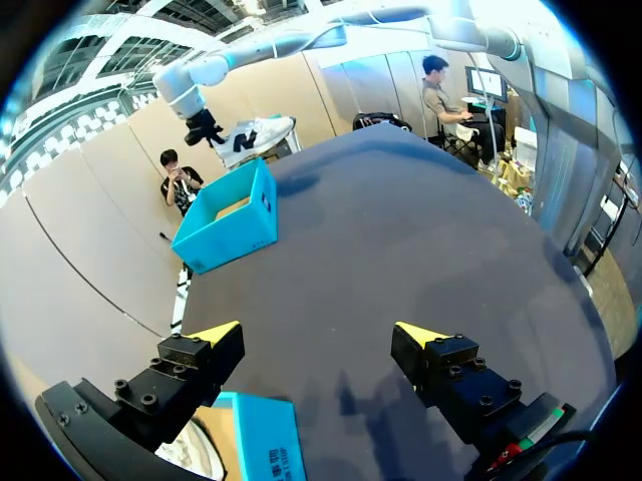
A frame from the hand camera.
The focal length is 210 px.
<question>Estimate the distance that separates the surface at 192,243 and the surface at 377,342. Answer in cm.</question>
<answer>52 cm.</answer>
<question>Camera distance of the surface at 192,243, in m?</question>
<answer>0.52 m.</answer>
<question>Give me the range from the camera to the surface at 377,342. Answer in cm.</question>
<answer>31 cm.</answer>
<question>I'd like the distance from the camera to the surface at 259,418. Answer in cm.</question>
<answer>19 cm.</answer>
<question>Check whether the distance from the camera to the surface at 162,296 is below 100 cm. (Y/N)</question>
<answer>N.</answer>
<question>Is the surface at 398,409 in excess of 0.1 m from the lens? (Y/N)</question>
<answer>Y.</answer>
